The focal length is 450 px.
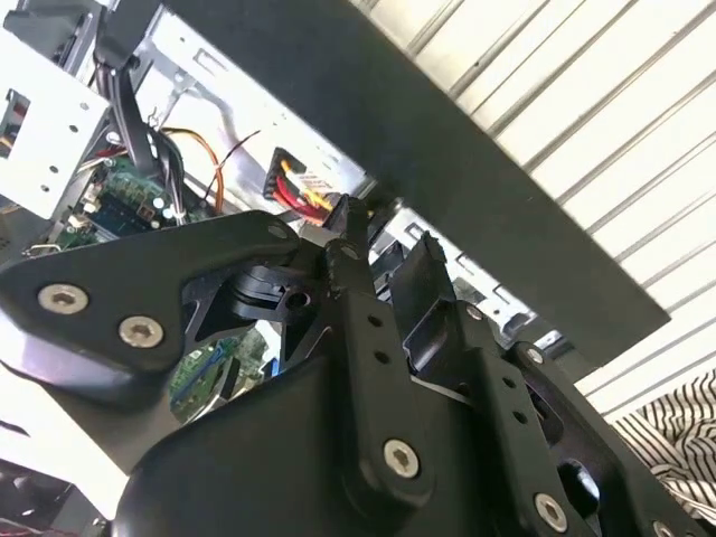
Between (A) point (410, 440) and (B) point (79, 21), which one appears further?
(B) point (79, 21)

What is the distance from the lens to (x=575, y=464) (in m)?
0.10

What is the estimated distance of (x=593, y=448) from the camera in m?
0.09

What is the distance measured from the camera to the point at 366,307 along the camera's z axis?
0.09 meters

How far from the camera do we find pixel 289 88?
137 millimetres

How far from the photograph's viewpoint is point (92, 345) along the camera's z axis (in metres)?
0.06

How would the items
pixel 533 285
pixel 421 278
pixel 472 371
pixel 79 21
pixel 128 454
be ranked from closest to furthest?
pixel 128 454 < pixel 472 371 < pixel 421 278 < pixel 533 285 < pixel 79 21

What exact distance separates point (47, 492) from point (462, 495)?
1.315 ft

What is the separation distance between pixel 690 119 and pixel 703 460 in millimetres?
606

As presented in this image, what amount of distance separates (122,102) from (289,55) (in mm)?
91

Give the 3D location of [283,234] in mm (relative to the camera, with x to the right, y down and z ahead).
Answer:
(-18, -8, 109)

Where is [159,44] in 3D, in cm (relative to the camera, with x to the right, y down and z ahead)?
(-6.0, -6.8, 13.5)

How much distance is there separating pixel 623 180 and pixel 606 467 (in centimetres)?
30.1

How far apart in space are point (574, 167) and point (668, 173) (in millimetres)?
70

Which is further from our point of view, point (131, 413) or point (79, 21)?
point (79, 21)

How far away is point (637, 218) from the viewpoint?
1.129 ft

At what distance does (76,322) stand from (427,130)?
11.4cm

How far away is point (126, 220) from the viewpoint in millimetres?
326

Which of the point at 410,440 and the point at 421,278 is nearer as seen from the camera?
the point at 410,440

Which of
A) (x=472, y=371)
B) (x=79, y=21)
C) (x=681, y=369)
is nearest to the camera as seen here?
(x=472, y=371)

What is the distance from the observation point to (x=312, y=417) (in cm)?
7.1

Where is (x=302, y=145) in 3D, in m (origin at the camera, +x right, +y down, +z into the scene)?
(-0.018, -0.041, 0.150)

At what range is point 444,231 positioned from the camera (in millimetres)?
161
